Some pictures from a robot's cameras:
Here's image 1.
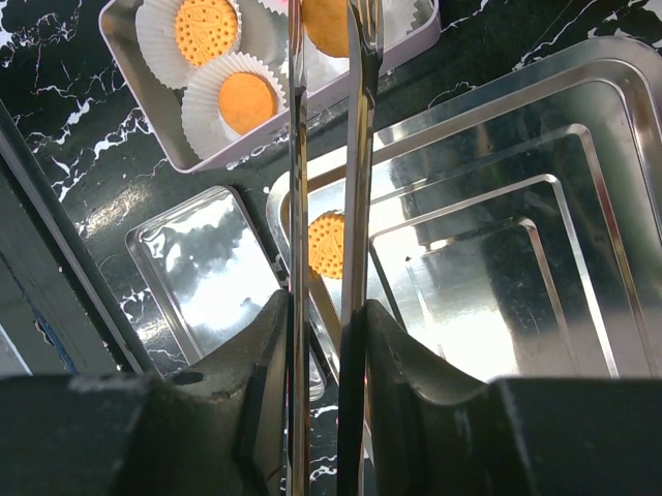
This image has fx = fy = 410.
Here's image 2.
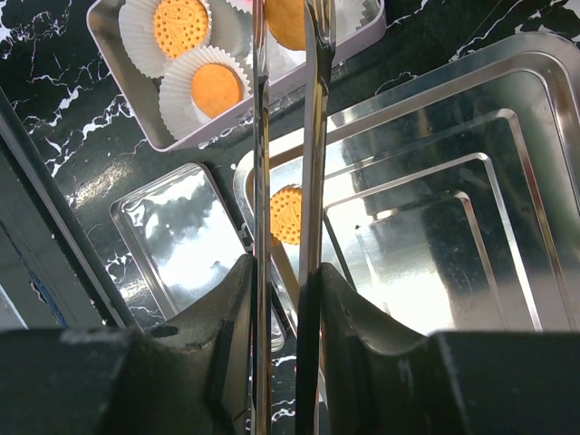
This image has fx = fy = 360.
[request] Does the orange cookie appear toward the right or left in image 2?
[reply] left
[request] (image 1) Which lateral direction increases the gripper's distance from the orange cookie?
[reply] right
